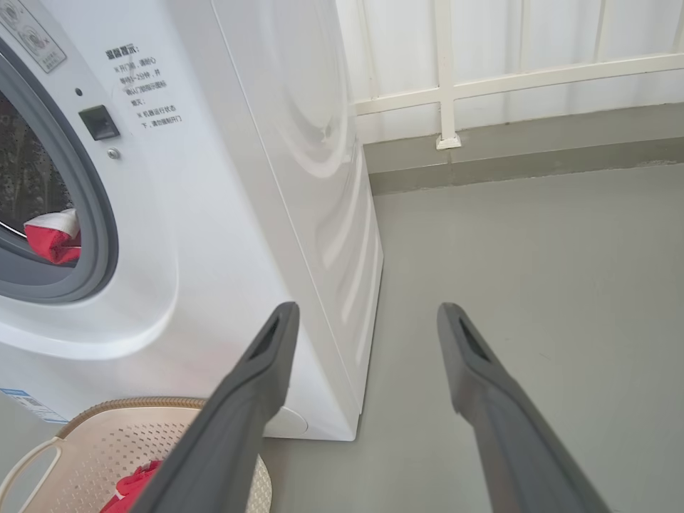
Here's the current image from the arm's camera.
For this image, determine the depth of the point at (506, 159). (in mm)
922 millimeters.

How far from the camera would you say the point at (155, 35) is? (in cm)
19.0 centimeters.

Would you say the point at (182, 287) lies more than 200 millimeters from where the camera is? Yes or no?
Yes.

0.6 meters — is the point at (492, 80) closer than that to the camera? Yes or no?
No.

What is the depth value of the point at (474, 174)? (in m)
0.963 meters.

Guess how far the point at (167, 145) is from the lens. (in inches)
9.1 inches.

